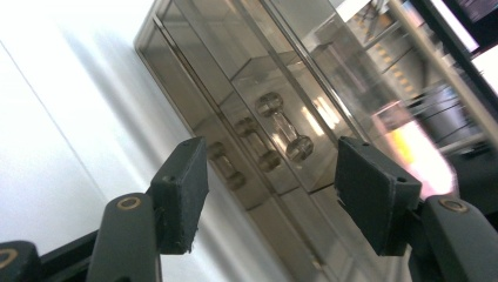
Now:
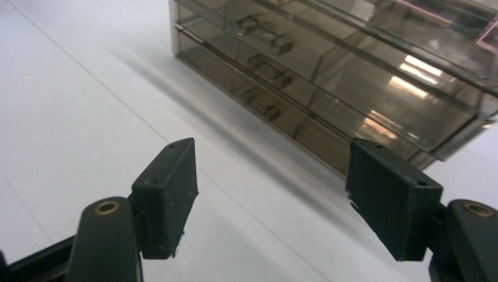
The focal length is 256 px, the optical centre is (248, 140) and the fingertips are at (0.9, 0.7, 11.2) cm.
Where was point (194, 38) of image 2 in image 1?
[168, 40]
